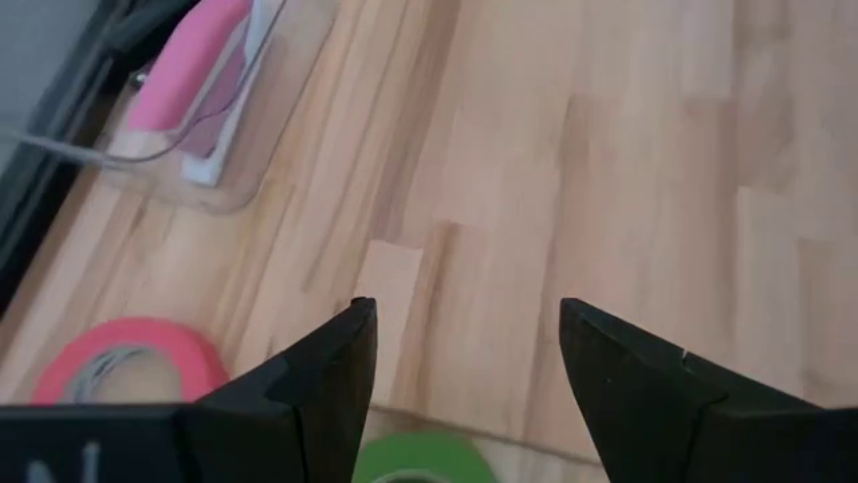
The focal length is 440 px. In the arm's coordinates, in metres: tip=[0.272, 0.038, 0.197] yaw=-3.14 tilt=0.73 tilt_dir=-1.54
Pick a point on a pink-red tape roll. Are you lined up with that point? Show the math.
Pink-red tape roll: pixel (156, 334)
Spot straight below the gripper: (456, 383)
Error right in the picture ~ -0.203 m
Error up in the picture ~ 0.029 m
Picture right, in the arm's axes = (cos(yaw), sin(yaw)) = (cos(-3.14), sin(-3.14)) = (-1.000, -0.002)
Picture up, in the arm's axes = (-sin(yaw), cos(yaw)) = (0.002, -1.000)
Move = error right * picture right + error up * picture up = -0.203 * (-1.000, -0.002) + 0.029 * (0.002, -1.000) = (0.203, -0.029) m
Target = tip + move = (0.272, 0.038) + (0.203, -0.029) = (0.475, 0.009) m
Length of the move = sqrt(0.203**2 + (-0.029)**2) = 0.205 m
Lined up (within 0.02 m)? 0.205 >= 0.02, so no
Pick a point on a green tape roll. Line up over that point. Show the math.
Green tape roll: pixel (418, 456)
Spot straight below the gripper: (456, 383)
Error right in the picture ~ -0.023 m
Error up in the picture ~ -0.043 m
Picture right, in the arm's axes = (cos(yaw), sin(yaw)) = (cos(-3.14), sin(-3.14)) = (-1.000, -0.002)
Picture up, in the arm's axes = (-sin(yaw), cos(yaw)) = (0.002, -1.000)
Move = error right * picture right + error up * picture up = -0.023 * (-1.000, -0.002) + (-0.043) * (0.002, -1.000) = (0.023, 0.043) m
Target = tip + move = (0.272, 0.038) + (0.023, 0.043) = (0.295, 0.081) m
Length of the move = sqrt(0.023**2 + 0.043**2) = 0.049 m
Lined up before the move (within 0.02 m)? 0.049 >= 0.02, so no
